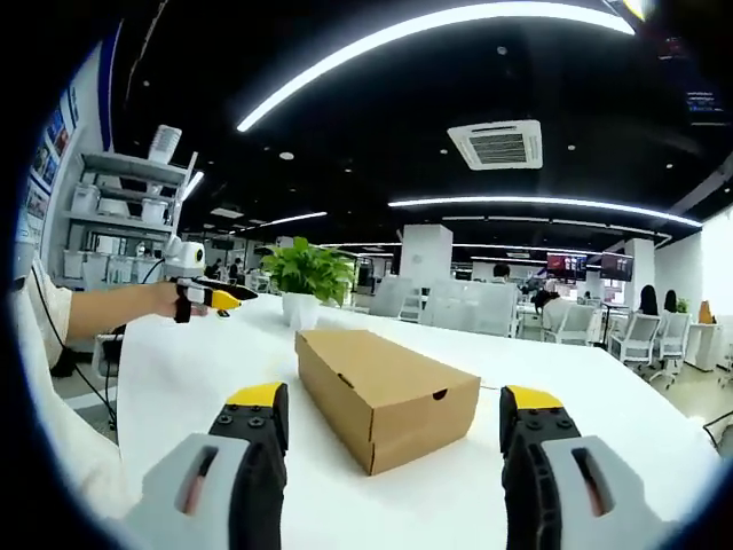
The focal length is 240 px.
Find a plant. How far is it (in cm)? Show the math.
Location: (304, 268)
Edges: (298, 292), (317, 248)
Size in pixels = sqrt((317 - 298)^2 + (292 - 248)^2) = 48 px
Real size: about 17.5 cm
Distance from the camera = focal length * real size / size in pixels = 240 * 17.5 / 48 = 87.5 cm
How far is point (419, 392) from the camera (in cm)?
22.4
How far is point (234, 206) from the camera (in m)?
4.604
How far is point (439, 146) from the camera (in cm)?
265.0
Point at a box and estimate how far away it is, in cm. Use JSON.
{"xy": [395, 403], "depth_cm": 19.8}
